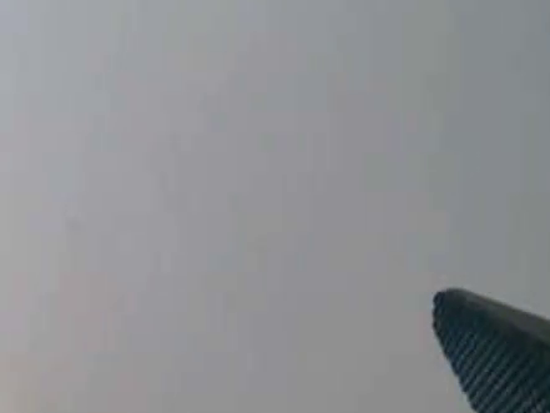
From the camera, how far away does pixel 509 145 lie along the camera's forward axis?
0.746 meters

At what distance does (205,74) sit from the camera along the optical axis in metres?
0.664

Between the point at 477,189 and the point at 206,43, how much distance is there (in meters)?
0.329

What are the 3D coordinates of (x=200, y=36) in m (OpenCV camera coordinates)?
(-0.083, -0.138, 0.661)

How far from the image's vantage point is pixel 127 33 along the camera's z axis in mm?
643

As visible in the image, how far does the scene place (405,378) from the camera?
73.3 cm

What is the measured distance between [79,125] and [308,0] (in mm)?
269

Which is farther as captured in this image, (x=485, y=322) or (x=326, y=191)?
(x=326, y=191)

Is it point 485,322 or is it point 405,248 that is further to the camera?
point 405,248

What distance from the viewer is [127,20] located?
0.643 m

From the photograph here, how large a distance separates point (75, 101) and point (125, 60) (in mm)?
64

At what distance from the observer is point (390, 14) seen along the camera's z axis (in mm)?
707

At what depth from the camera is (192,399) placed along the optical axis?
677 mm

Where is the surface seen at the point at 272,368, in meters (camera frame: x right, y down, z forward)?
(-0.006, 0.138, 0.696)

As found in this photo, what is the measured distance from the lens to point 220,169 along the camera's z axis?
67.2cm

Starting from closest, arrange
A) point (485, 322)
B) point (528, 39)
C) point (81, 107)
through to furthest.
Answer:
point (485, 322) → point (81, 107) → point (528, 39)

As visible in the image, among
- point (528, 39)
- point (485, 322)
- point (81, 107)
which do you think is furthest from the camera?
point (528, 39)

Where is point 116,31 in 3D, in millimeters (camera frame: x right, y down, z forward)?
(-171, -142, 640)

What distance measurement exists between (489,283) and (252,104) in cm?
31.4

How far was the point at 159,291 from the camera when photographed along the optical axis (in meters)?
0.663

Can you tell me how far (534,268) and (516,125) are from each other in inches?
4.92

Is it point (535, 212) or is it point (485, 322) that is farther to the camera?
point (535, 212)

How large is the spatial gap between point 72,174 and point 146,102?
9.9 centimetres
